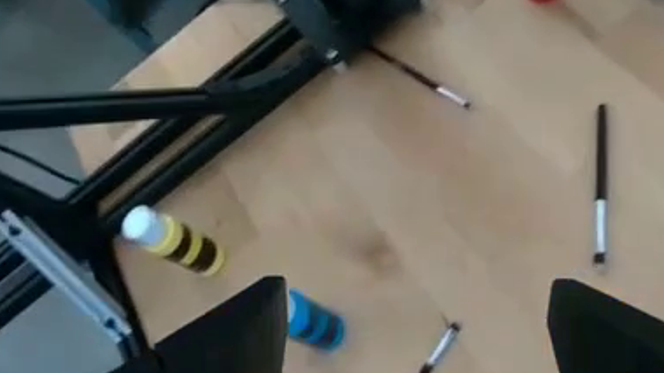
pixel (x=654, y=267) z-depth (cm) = 38
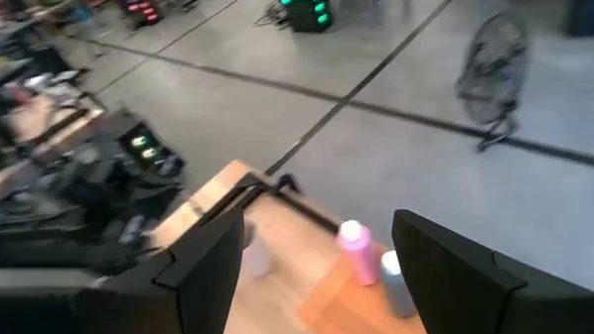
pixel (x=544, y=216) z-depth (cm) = 142
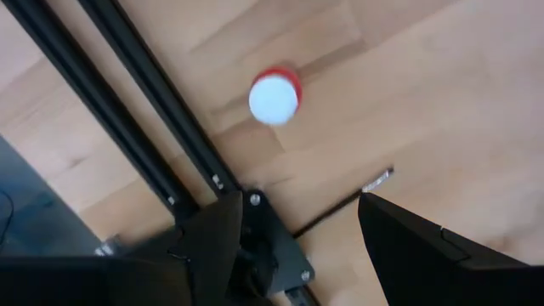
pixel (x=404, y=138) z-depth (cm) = 26
